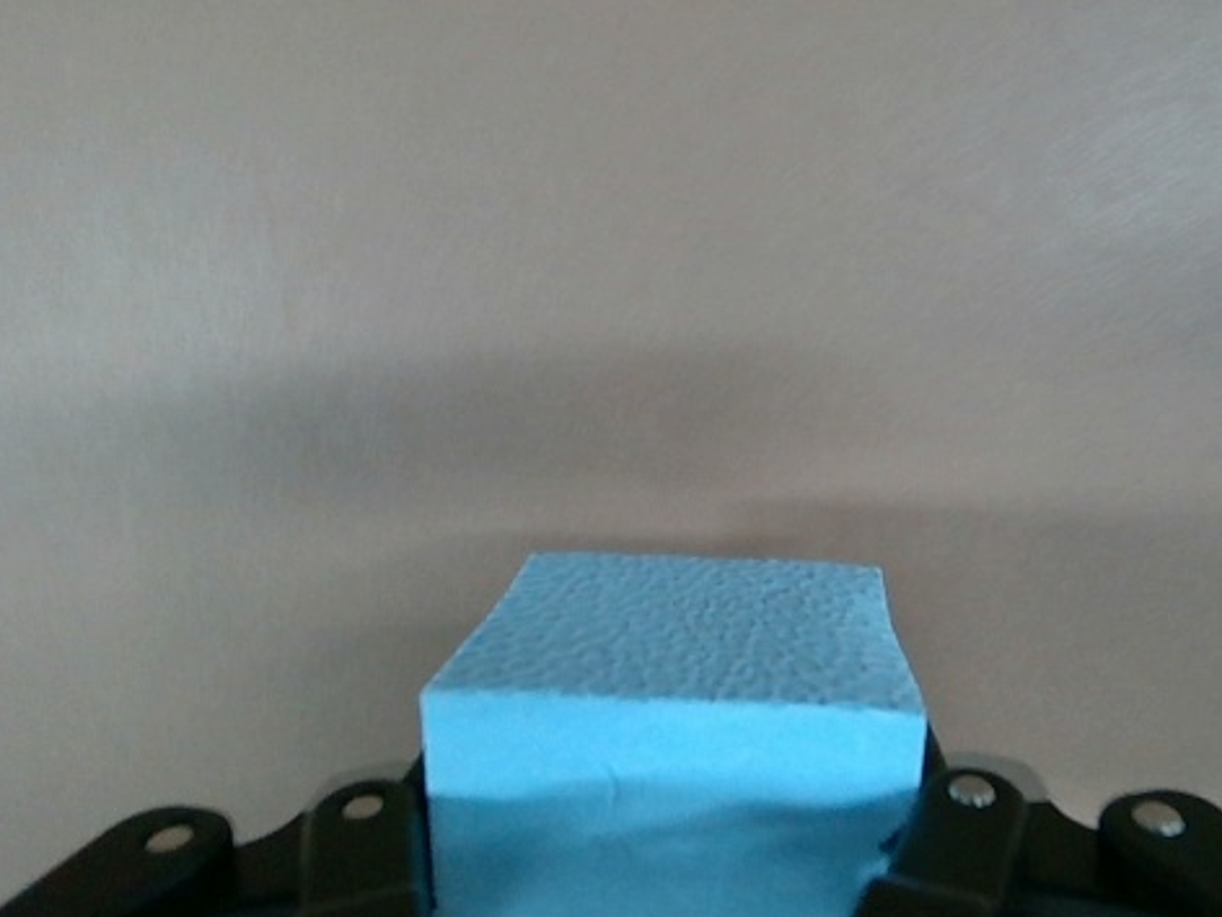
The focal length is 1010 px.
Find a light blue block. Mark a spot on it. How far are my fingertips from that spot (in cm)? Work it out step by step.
Where the fingertips would meet: pixel (693, 700), depth ≈ 16.4 cm
Light blue block: pixel (677, 744), depth ≈ 11.0 cm
Ahead = object depth - fingertip depth = 11.0 - 16.4 = -5.4 cm
Right of the fingertips ≈ 0.2 cm
Down from the fingertips ≈ -1.5 cm
Distance = √(ahead² + right² + down²) = √((-5.4)² + 0.2² + (-1.5)²) = 5.6 cm
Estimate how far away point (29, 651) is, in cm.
23.3
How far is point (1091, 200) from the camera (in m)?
0.212
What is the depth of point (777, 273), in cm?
21.7
